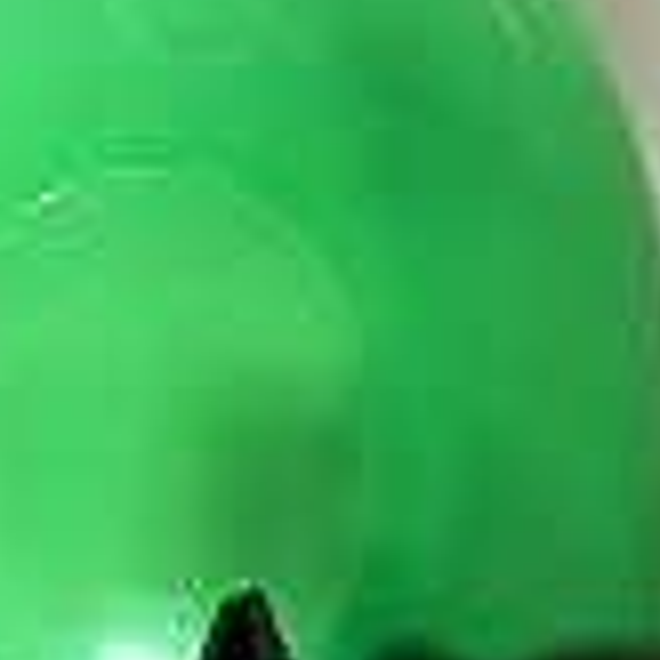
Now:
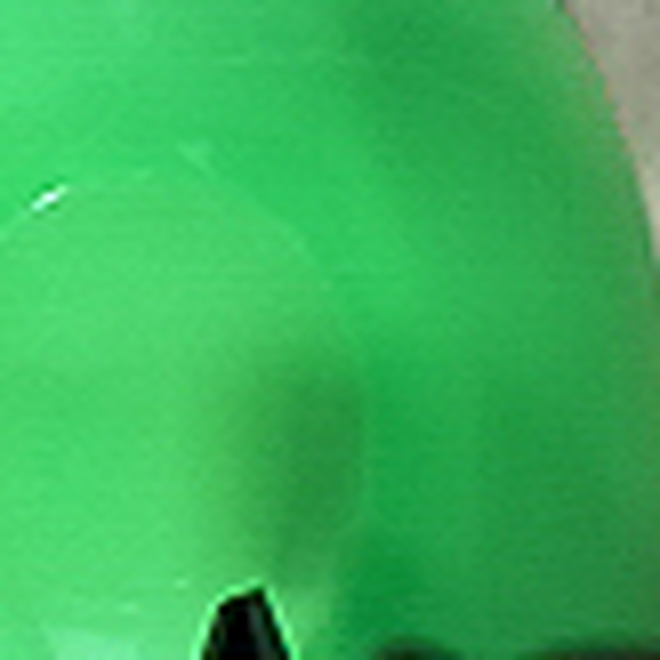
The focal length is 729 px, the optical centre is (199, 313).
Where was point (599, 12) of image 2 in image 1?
hidden
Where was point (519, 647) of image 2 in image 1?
on the gripper
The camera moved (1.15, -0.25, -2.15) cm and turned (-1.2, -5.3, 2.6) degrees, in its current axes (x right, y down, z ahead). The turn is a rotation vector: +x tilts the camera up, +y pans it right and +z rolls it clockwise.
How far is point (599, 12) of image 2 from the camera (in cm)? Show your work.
Same point in image 1: hidden, so can't triangulate
Depth by eye ≈ 64.0 cm
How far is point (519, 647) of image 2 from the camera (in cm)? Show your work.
Same point in image 1: it moves with the camera, so can't triangulate
Depth by eye ≈ 10.5 cm
